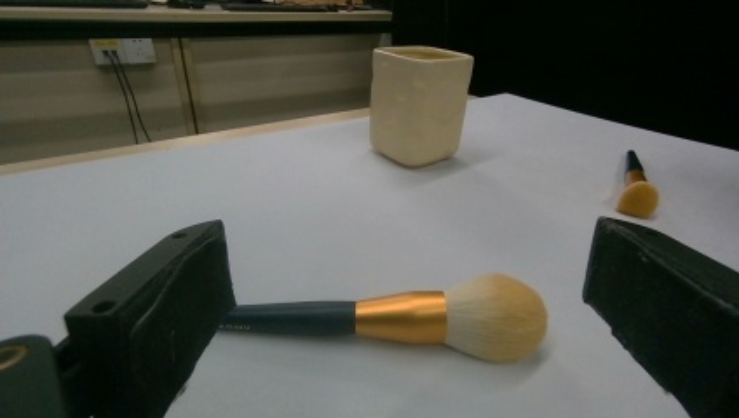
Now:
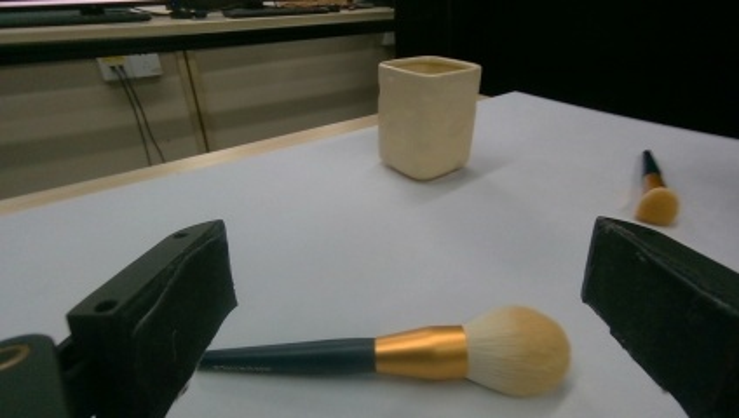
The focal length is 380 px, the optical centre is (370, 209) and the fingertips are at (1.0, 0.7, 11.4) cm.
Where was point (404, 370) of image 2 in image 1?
[384, 333]
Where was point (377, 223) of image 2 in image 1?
[365, 204]
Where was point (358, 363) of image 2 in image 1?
[337, 324]
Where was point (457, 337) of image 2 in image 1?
[437, 301]
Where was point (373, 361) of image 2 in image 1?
[353, 322]
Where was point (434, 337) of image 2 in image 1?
[415, 300]
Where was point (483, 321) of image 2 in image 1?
[464, 286]
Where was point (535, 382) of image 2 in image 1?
[512, 346]
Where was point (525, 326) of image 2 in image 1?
[504, 291]
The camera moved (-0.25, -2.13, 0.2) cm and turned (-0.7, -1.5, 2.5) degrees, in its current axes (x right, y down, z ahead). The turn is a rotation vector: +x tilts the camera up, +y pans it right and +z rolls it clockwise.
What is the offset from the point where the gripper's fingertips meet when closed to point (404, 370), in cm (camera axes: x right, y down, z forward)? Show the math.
Same point in image 1: (384, 333)
Lens distortion: small
With the camera's turn undone = (384, 333) rotated by (0.7, 1.5, -2.5) degrees = (399, 327)
Disparity in y = 327 - 370 = -43 px
Pixels from centre = 327 - 209 = 118 px
Depth = (focal length · move down - pixels from centre · move ahead) / disparity = (380 · (-2.13) - 118 · 0.2) / (-43) = (-809.4 - 23.6) / (-43) = -833 / (-43) = 19.4 cm
Right of the camera = (x - centre x) · depth / focal length = (404 - 370) · 19.4 / 380 = 1.7 cm
Down from the camera = (y - centre y) · depth / focal length = (370 - 209) · 19.4 / 380 = 8.2 cm
From the fingertips = (right, down, depth) - fingertips = (1.7, 8.2, 19.4) - (1.0, 0.7, 11.4) = (0.7, 7.5, 8.0) cm
Between the fingers? no
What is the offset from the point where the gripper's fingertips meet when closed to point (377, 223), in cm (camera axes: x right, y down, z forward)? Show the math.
Same point in image 1: (365, 204)
Lens distortion: small
With the camera's turn undone = (365, 204) rotated by (0.7, 1.5, -2.5) degrees = (375, 199)
Disparity in y = 199 - 223 = -24 px
Pixels from centre = 199 - 209 = -10 px
Depth = (focal length · move down - pixels from centre · move ahead) / disparity = (380 · (-2.13) - (-10) · 0.2) / (-24) = (-809.4 - (-2)) / (-24) = -807.4 / (-24) = 33.6 cm
Right of the camera = (x - centre x) · depth / focal length = (377 - 370) · 33.6 / 380 = 0.6 cm
Down from the camera = (y - centre y) · depth / focal length = (223 - 209) · 33.6 / 380 = 1.2 cm
From the fingertips = (right, down, depth) - fingertips = (0.6, 1.2, 33.6) - (1.0, 0.7, 11.4) = (-0.4, 0.5, 22.2) cm
Between the fingers? no
